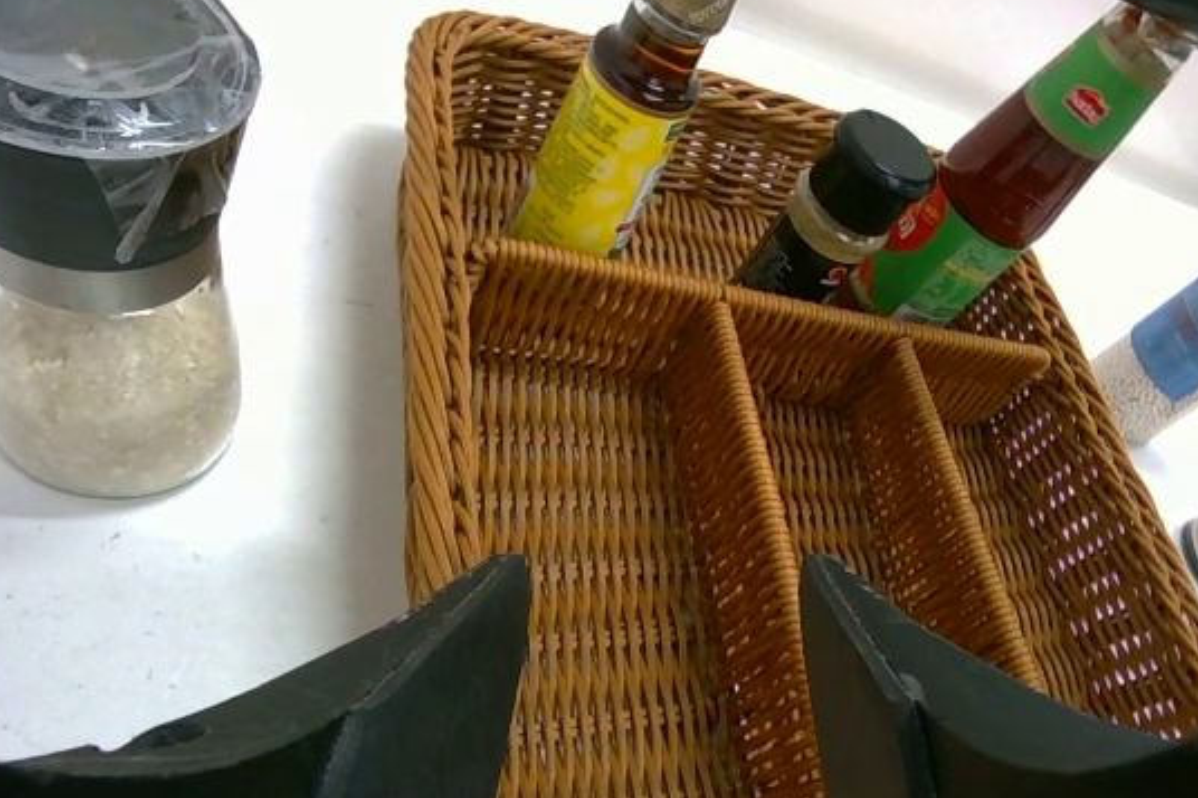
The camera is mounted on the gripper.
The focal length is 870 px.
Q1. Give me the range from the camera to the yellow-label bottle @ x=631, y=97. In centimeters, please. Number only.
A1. 26.0

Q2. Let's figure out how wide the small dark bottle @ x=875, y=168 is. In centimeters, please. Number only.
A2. 3.7

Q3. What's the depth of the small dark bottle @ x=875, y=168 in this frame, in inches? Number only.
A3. 11.6

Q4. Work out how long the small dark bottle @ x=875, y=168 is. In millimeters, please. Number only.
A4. 72

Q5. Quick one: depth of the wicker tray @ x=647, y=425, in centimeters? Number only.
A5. 33.2

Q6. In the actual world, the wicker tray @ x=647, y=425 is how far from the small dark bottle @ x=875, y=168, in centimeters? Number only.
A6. 12.2

